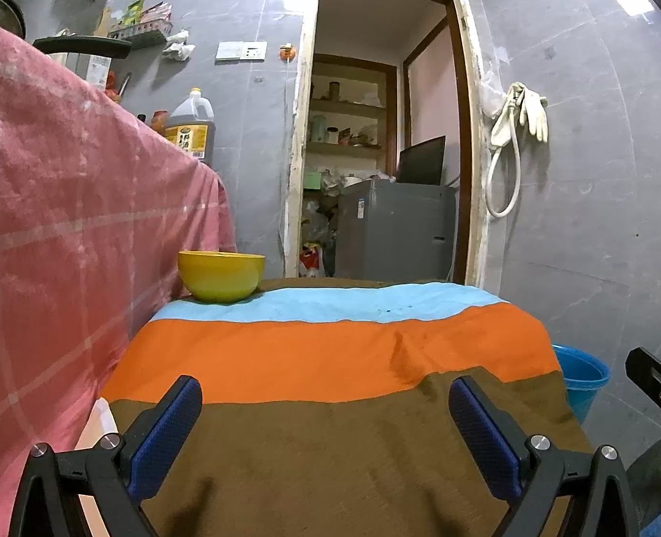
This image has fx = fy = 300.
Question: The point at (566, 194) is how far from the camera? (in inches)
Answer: 28.0 in

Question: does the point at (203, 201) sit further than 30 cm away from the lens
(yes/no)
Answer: yes

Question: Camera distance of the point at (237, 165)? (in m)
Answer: 0.851 m

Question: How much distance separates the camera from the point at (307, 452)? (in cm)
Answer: 13.6 cm

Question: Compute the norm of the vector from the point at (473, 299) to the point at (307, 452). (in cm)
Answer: 36.8 cm

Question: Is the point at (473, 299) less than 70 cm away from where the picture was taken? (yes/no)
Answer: yes

